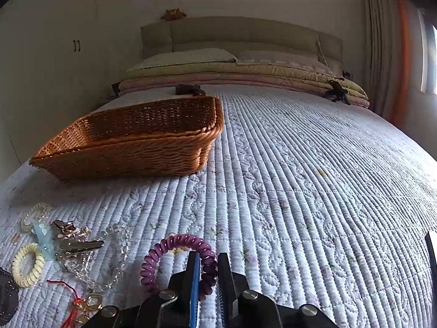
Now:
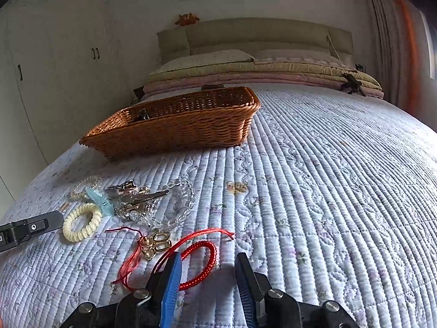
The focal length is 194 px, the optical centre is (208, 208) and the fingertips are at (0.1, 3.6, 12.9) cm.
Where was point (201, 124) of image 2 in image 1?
[148, 153]
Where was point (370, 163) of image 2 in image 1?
[350, 202]
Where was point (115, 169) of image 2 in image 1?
[64, 195]
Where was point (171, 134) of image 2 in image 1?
[117, 162]
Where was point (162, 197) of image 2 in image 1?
[97, 248]
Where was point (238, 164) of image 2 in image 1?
[188, 204]
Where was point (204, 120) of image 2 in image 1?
[152, 149]
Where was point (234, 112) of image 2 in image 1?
[186, 141]
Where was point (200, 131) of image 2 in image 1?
[148, 159]
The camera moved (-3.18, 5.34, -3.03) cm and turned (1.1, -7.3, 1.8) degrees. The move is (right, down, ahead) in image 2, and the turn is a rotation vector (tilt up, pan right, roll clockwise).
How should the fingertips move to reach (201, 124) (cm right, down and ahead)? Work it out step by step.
Same point in image 1: (148, 153)
Lens distortion: too large to triangulate
Depth: about 22.7 cm
Right of the camera: about -0.9 cm
Down from the camera: about -10.5 cm
Offset = (right, down, depth) - fingertips = (-0.9, -10.5, 22.7) - (0.1, 3.6, 12.9) = (-1.0, -14.1, 9.8) cm
Between the fingers? no
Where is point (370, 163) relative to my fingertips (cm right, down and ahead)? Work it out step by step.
Same point in image 1: (350, 202)
Lens distortion: too large to triangulate
Depth: about 19.7 cm
Right of the camera: about 22.9 cm
Down from the camera: about -6.3 cm
Offset = (right, down, depth) - fingertips = (22.9, -6.3, 19.7) - (0.1, 3.6, 12.9) = (22.8, -9.9, 6.8) cm
Between the fingers? no
